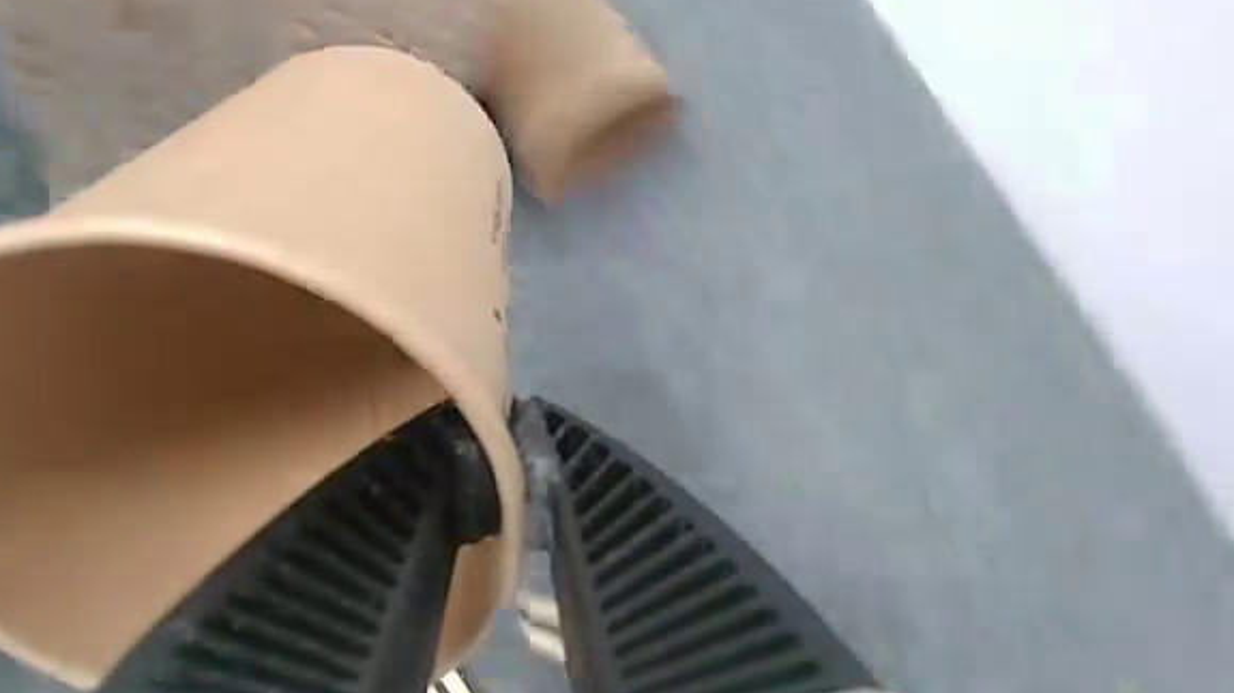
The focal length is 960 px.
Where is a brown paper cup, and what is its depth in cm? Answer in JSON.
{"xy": [576, 93], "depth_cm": 40.4}
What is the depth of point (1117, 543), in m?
0.433
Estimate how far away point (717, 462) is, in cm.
39.0
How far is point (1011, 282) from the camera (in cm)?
46.3
